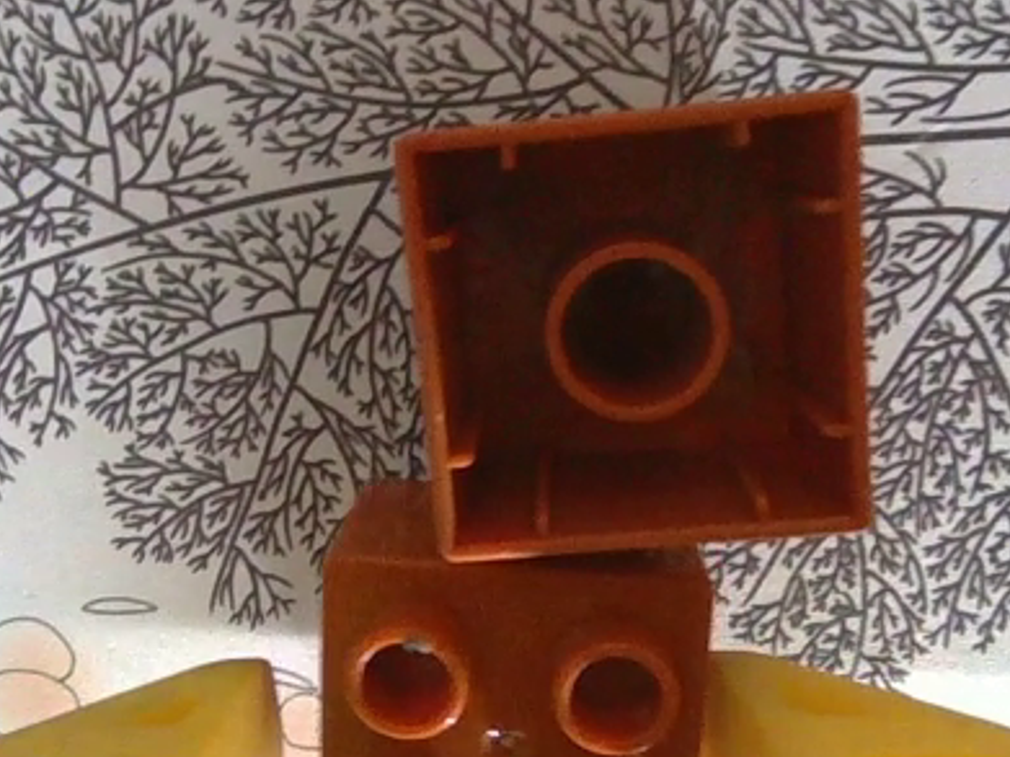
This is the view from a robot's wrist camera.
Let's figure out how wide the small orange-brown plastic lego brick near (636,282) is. 3.1 centimetres
